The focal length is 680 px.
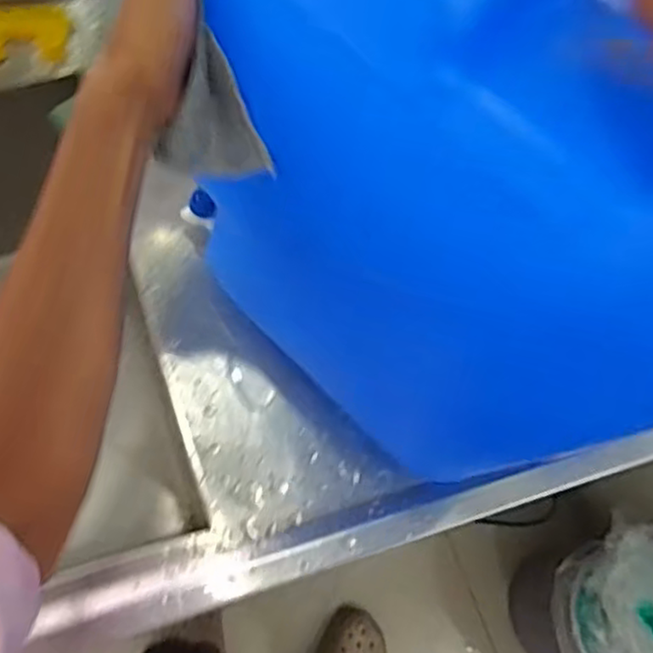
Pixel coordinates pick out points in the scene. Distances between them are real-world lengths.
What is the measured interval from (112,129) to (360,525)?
1.208 ft

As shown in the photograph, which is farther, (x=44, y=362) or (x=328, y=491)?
(x=328, y=491)

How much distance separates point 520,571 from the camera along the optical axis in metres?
1.435

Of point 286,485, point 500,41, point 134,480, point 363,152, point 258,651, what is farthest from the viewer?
point 258,651

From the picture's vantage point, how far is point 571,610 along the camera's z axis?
3.961 feet

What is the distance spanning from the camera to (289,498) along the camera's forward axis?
22.11 inches

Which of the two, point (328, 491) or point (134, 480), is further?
point (134, 480)

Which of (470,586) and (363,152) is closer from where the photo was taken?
(363,152)

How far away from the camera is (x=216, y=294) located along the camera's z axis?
579 mm

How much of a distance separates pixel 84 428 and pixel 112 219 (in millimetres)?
107

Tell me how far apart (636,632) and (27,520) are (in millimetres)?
1105

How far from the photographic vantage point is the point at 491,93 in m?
0.286

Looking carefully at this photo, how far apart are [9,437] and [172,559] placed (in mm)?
255

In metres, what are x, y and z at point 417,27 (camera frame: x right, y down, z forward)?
(0.035, -0.122, 0.275)

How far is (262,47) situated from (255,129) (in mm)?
48

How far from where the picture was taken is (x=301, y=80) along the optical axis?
322 mm

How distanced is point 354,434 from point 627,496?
0.867m

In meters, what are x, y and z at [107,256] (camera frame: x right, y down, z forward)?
(-0.113, -0.036, 0.329)

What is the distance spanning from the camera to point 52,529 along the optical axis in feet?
1.085

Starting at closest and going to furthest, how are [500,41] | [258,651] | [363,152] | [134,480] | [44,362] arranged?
1. [500,41]
2. [44,362]
3. [363,152]
4. [134,480]
5. [258,651]

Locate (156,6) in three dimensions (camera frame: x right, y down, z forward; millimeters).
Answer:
(-81, -153, 299)

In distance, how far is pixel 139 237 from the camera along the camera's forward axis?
0.653 meters

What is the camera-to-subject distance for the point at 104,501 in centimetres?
85.3
